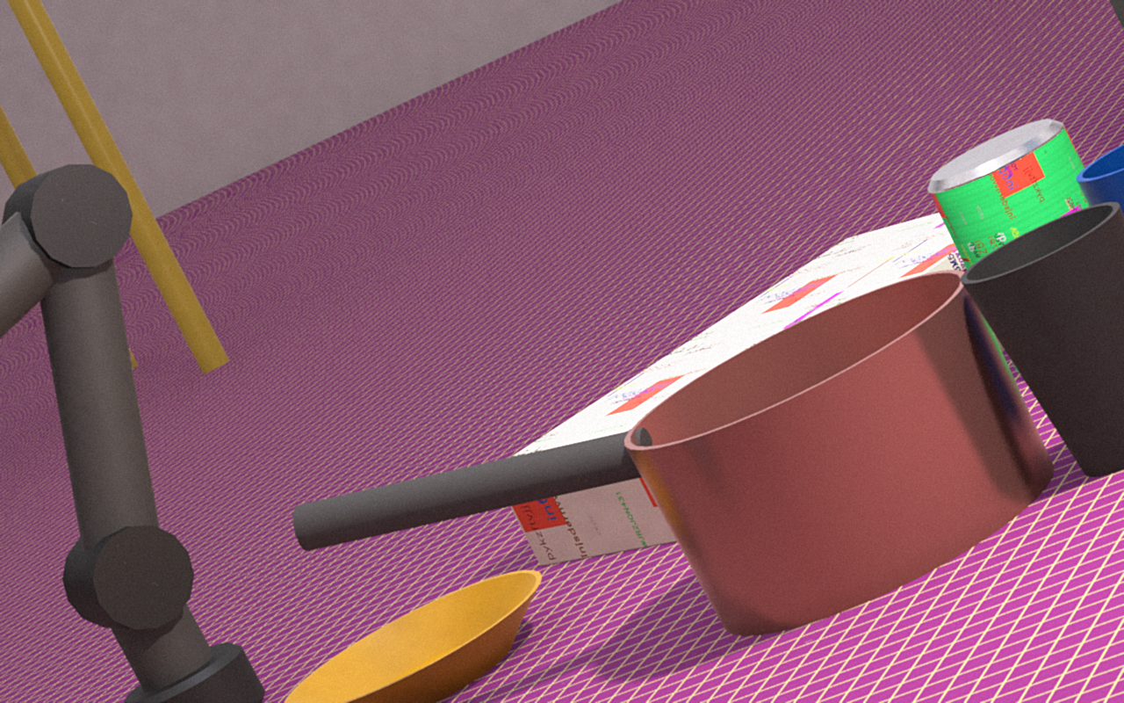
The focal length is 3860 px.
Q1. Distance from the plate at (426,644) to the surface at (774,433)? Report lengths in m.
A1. 0.4 m.

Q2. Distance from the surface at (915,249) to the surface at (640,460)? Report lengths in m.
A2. 0.4 m.

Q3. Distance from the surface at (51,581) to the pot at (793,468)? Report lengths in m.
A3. 1.3 m.

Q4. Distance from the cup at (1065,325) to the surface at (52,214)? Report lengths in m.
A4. 0.6 m.

